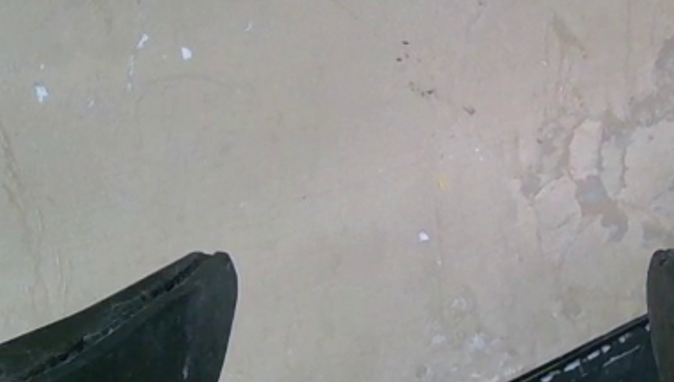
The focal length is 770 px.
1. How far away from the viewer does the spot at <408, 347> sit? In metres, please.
0.434 metres
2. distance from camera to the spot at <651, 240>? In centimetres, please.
49.0 centimetres
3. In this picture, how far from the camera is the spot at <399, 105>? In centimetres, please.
45.2 centimetres
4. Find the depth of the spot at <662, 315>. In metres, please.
0.131 metres
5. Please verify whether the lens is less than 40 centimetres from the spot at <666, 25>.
No
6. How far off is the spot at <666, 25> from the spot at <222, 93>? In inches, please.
12.6 inches
